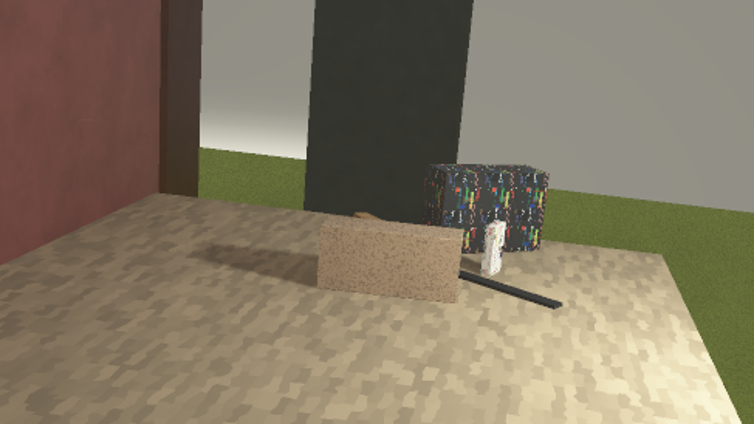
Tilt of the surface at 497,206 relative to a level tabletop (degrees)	90
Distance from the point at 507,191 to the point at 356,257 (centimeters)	28.7
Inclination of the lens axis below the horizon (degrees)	13
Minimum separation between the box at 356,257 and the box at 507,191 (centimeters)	13.8
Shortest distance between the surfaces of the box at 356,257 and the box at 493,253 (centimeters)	7.3
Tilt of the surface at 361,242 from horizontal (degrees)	90
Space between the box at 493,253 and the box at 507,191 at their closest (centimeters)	6.6
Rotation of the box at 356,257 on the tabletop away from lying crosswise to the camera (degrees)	7
